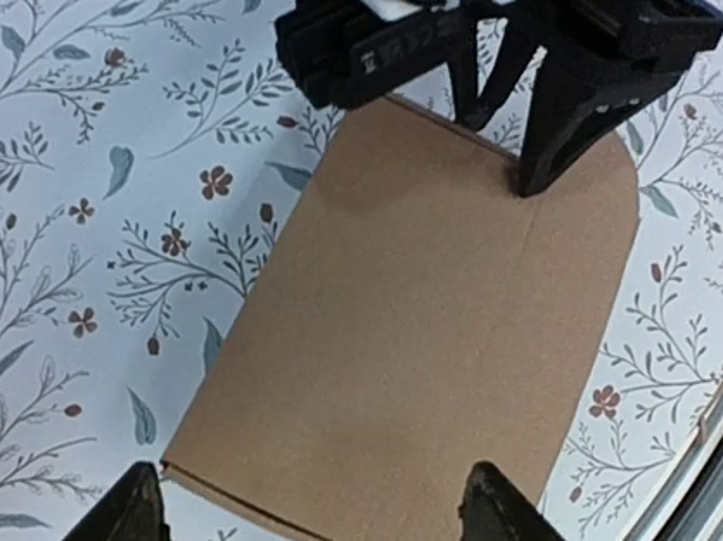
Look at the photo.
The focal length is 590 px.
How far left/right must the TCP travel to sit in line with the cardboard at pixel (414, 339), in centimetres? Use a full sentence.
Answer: The TCP must translate sideways to align with the cardboard at pixel (414, 339), by 3.8 centimetres right.
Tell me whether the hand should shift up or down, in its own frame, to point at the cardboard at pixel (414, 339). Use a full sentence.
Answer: In the tool frame, pointing straight at the cardboard at pixel (414, 339) requires the gripper to move down.
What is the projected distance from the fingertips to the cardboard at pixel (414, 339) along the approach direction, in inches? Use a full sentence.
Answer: The axial distance from the jaws to the cardboard at pixel (414, 339) is 4.3 inches.
